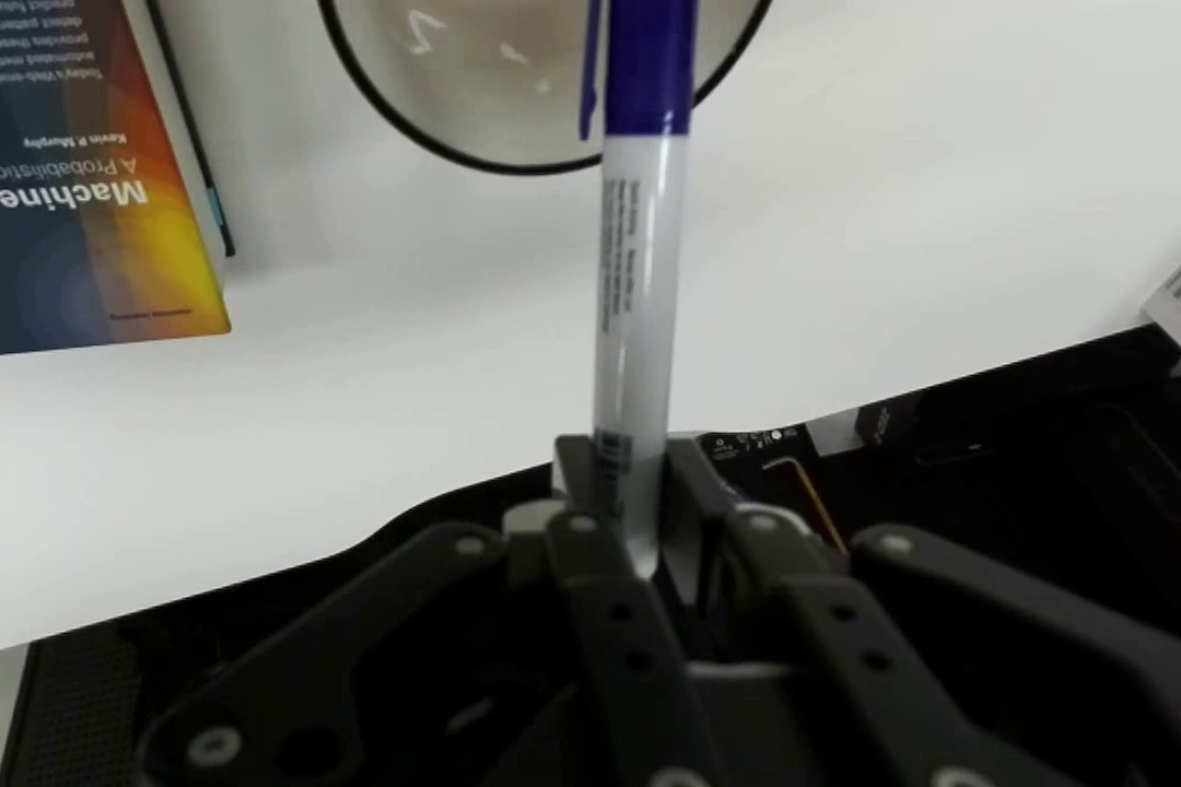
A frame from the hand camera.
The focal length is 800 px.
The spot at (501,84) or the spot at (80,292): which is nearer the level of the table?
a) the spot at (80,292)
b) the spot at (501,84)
a)
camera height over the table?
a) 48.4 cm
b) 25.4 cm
b)
